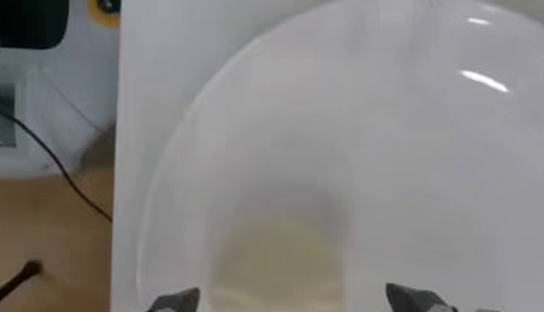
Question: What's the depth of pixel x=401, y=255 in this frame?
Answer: approx. 27.9 cm

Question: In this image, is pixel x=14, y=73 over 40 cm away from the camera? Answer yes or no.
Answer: yes

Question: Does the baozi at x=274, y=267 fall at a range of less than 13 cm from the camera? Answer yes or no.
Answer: no

